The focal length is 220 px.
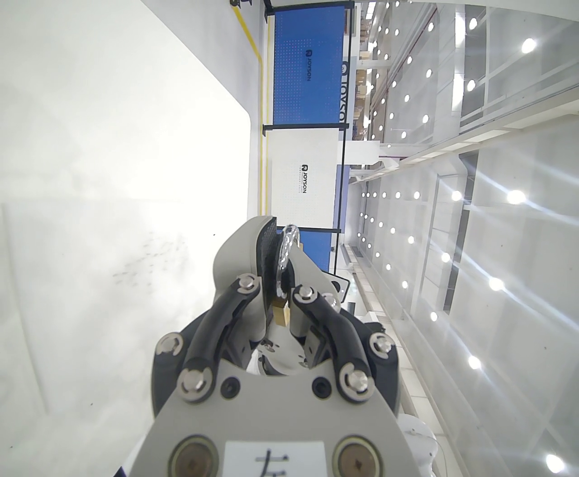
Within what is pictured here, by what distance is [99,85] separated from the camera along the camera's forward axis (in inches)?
7.98

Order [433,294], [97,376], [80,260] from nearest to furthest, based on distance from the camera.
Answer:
1. [80,260]
2. [97,376]
3. [433,294]

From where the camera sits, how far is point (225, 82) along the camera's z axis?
6.209ft

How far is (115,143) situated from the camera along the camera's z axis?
230mm

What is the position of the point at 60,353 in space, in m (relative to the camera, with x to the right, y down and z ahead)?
(-0.210, 0.109, 0.188)

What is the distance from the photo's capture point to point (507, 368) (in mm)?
3533

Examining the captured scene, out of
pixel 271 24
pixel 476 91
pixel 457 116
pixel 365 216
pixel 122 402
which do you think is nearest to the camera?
pixel 122 402

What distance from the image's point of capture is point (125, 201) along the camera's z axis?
0.822 feet

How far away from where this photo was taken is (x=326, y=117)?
2892 millimetres

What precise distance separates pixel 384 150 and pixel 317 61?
4.29m

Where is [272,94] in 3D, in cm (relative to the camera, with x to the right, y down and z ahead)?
(-12.5, -198.9, 293.4)

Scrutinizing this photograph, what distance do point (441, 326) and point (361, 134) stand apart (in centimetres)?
631.5

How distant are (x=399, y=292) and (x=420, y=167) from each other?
387.0 centimetres

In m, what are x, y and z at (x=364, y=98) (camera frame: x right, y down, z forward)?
(2.775, -4.675, 7.026)

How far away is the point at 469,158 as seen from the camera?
4.67 metres

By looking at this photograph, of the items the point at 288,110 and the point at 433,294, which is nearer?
the point at 288,110

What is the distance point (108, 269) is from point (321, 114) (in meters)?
3.25

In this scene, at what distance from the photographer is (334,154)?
2.99 m

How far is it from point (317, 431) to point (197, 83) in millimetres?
471

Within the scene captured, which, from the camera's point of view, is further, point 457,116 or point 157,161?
point 457,116

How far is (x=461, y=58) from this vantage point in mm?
4294

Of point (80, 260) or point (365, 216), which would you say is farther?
point (365, 216)

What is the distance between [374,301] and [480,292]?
3.30 meters
